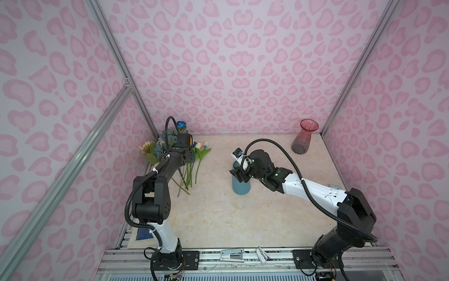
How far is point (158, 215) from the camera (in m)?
0.494
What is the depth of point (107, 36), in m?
0.759
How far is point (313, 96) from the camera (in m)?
1.044
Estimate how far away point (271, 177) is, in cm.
61.5
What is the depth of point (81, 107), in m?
0.667
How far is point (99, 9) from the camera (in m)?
0.702
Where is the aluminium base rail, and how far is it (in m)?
(266, 264), 0.738 m
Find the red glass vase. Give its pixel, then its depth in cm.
(300, 144), 106.2 cm
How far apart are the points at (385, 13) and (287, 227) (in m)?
1.017
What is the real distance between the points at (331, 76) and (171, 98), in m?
0.906
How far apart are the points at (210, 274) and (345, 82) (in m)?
1.173
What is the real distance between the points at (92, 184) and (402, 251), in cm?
131.2
